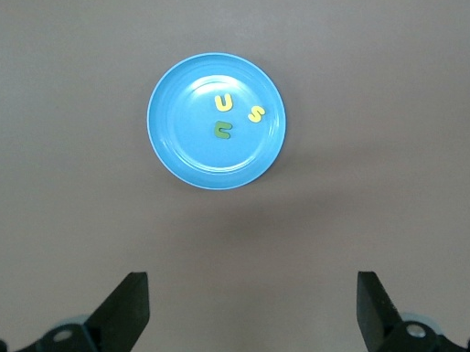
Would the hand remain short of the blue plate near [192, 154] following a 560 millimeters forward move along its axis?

no

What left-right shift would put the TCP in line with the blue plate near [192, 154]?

left by 0.115 meters

